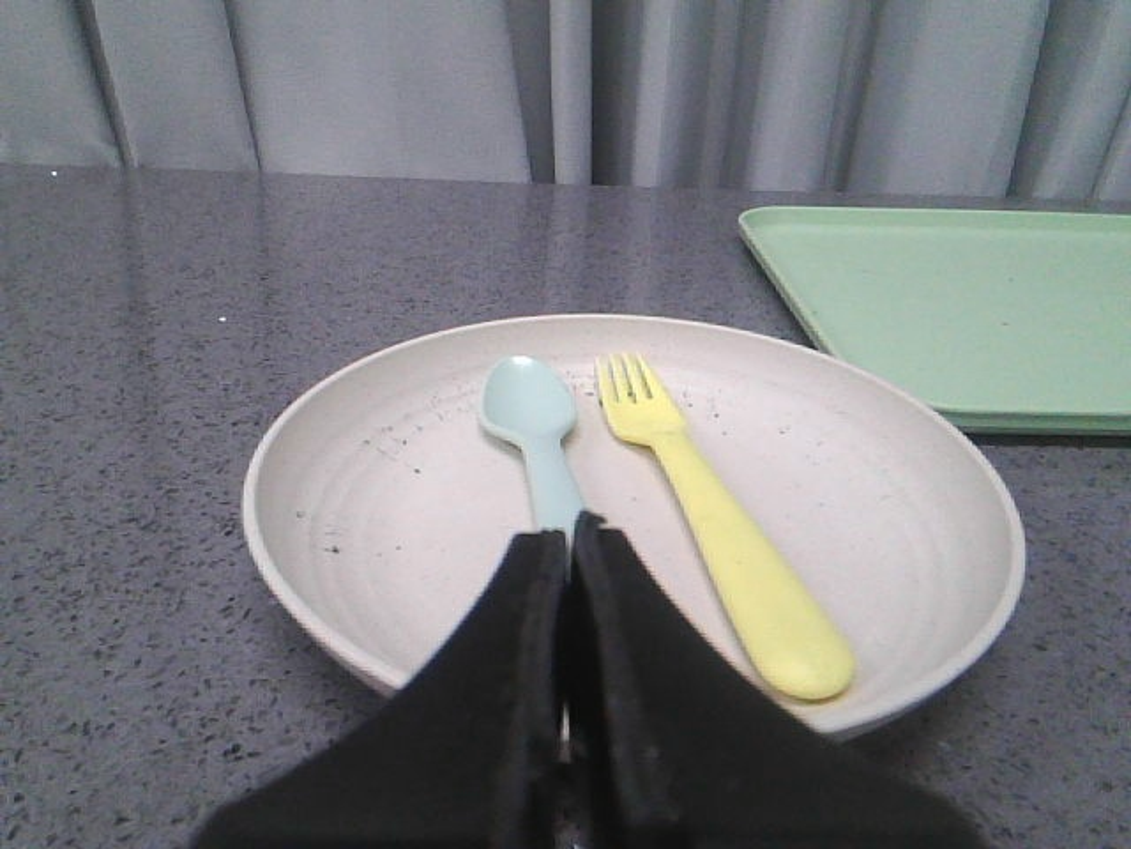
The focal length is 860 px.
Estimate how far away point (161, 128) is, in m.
0.614
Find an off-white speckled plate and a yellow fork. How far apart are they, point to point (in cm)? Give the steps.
Off-white speckled plate: pixel (391, 480), depth ≈ 26.5 cm
Yellow fork: pixel (707, 513), depth ≈ 24.3 cm
Gap in the image plane ≈ 9.3 cm
Depth gap = 26.5 - 24.3 = 2.2 cm
Total distance = √(gap in the image plane² + depth gap²) = √(9.3² + 2.2²) = 9.6 cm
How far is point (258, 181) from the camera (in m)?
0.609
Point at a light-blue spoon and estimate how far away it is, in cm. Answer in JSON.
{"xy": [532, 416], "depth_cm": 29.0}
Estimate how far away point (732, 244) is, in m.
0.511
